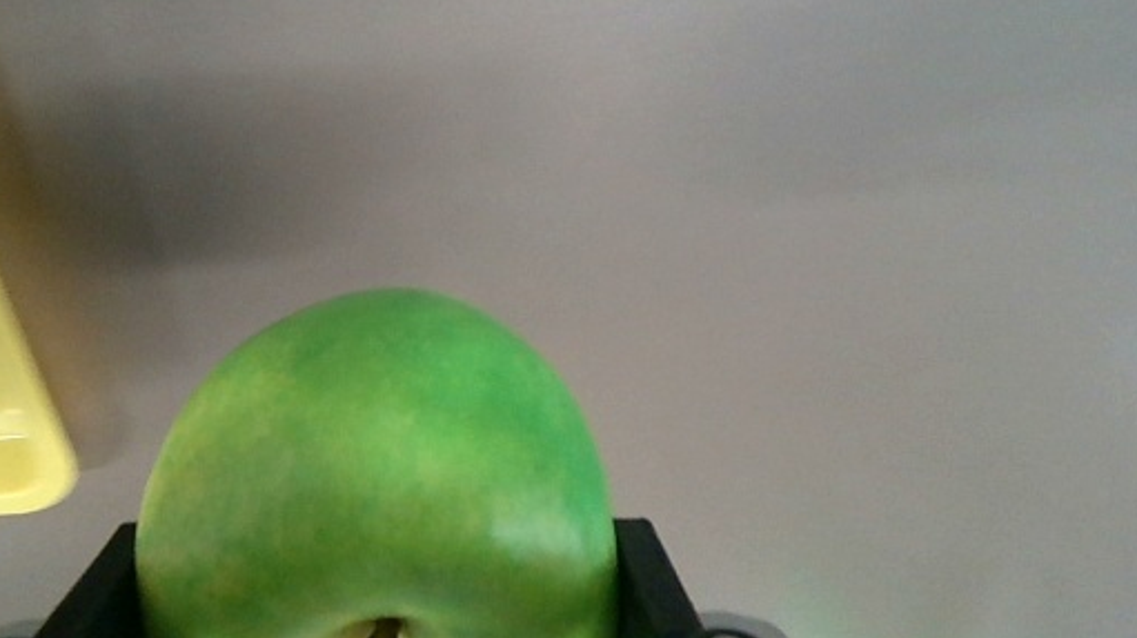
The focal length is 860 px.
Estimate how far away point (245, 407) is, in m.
0.128
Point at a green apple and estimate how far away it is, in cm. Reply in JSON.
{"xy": [377, 545], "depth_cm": 11.7}
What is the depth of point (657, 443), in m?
0.442
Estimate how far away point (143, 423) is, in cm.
42.8
